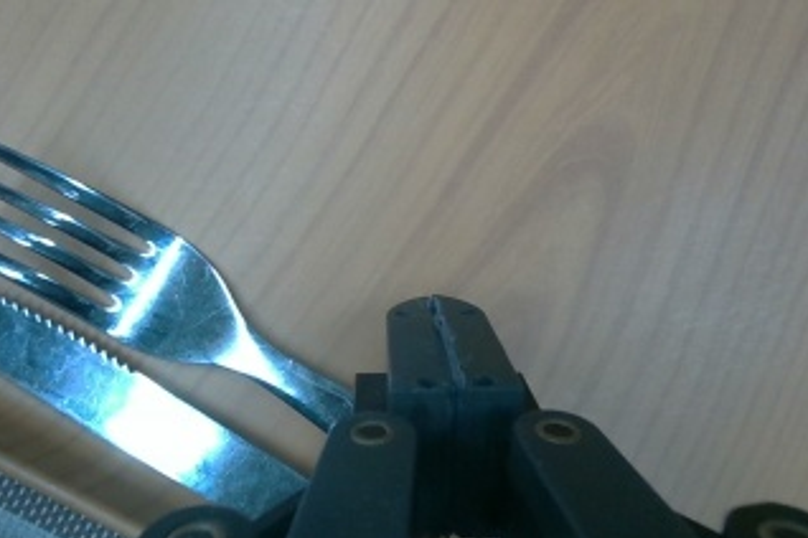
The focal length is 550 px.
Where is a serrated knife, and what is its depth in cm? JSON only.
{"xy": [123, 407], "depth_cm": 11.2}
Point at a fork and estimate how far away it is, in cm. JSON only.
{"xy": [171, 313], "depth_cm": 11.3}
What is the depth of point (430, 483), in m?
0.079
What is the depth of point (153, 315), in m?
0.113
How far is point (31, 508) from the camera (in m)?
0.111
